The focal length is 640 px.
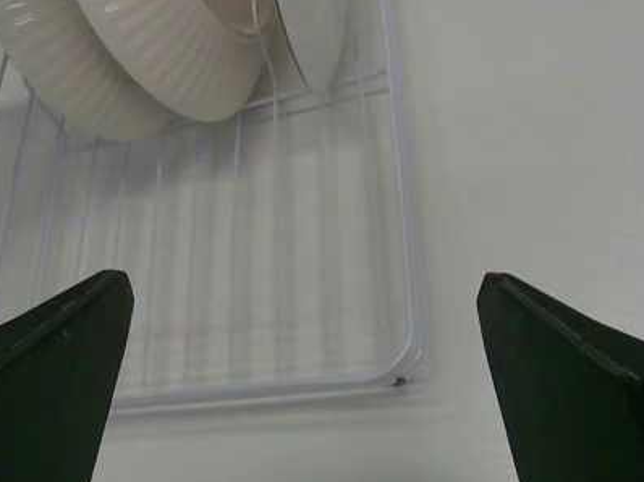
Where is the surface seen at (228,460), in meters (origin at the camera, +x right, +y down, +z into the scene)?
(-0.054, 0.126, 0.374)

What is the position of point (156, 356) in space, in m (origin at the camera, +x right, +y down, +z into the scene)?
(-0.108, 0.075, 0.417)

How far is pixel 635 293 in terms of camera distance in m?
0.327

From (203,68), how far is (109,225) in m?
0.169

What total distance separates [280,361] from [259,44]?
7.92 inches

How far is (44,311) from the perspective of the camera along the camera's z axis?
0.115 meters

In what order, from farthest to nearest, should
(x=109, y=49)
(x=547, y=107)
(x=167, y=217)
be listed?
1. (x=167, y=217)
2. (x=547, y=107)
3. (x=109, y=49)

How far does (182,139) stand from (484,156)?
0.226 metres

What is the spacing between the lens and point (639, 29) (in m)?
0.378

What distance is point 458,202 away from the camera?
37.9 cm

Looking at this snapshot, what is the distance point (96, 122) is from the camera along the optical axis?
1.223ft

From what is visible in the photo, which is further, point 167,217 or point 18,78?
point 18,78

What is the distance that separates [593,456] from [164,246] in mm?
384

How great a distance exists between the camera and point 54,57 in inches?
13.42

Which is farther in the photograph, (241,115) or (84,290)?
(241,115)

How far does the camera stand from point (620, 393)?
0.277 ft

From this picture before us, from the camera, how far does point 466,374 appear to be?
34.3 cm

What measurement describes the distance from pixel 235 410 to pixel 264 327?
51 millimetres

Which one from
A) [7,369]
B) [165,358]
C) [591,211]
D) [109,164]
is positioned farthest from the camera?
[109,164]

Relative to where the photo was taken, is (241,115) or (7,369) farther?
(241,115)

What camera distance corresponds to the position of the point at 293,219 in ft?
1.370

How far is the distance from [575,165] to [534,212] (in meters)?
0.036

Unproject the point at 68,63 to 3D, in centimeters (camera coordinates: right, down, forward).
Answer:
(-14.1, -9.9, 34.5)
